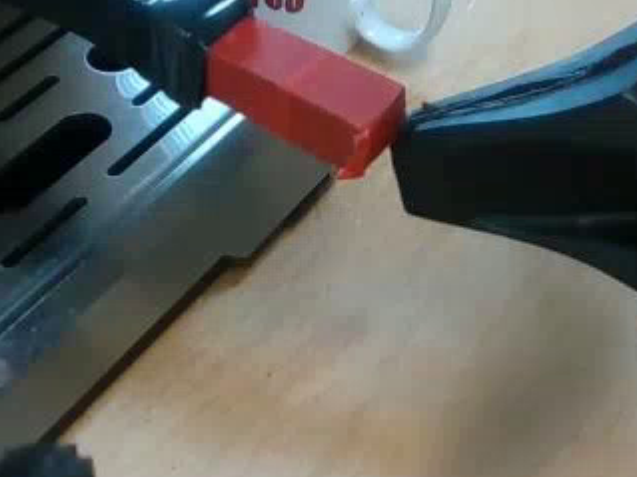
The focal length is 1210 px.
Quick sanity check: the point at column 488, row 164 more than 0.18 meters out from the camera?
Yes
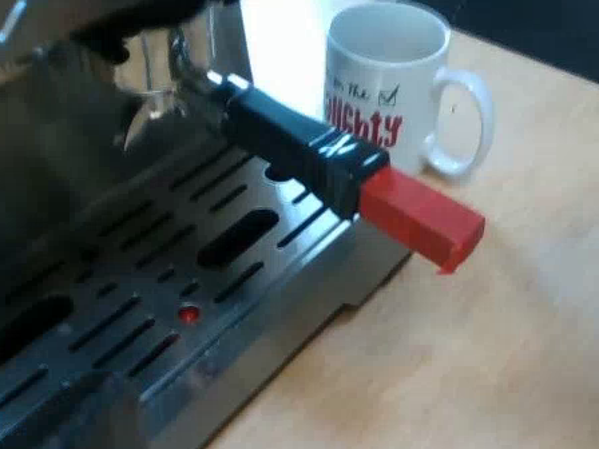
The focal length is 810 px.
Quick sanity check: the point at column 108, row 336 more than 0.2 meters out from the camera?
Yes
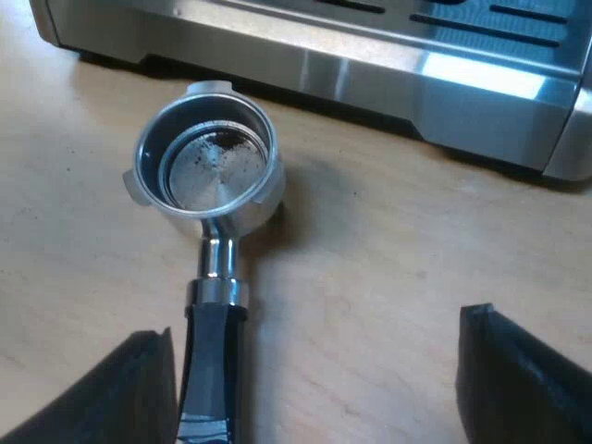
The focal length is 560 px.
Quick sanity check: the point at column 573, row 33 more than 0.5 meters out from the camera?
No
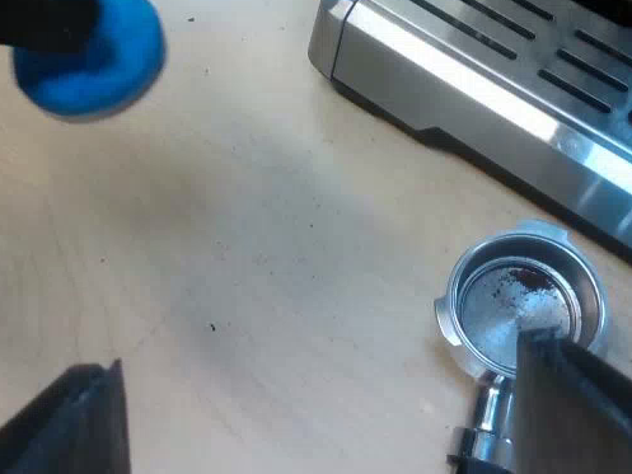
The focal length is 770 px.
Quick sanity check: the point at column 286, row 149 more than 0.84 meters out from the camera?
No
